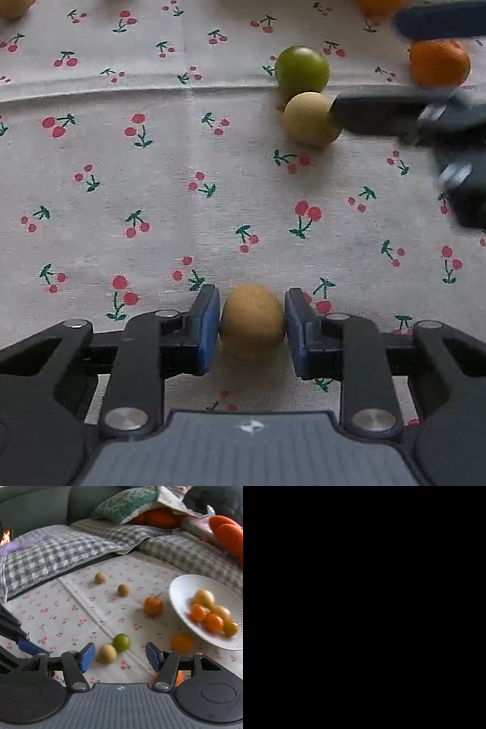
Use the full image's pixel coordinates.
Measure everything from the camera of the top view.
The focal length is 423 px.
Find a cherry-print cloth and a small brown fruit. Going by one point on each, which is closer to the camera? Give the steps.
Cherry-print cloth: pixel (95, 164), depth ≈ 18.7 cm
Small brown fruit: pixel (253, 320), depth ≈ 13.7 cm
Depths: 13.7 < 18.7
Closer to the camera: small brown fruit
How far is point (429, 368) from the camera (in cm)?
7.8
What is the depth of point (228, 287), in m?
0.173
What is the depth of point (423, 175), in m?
0.207
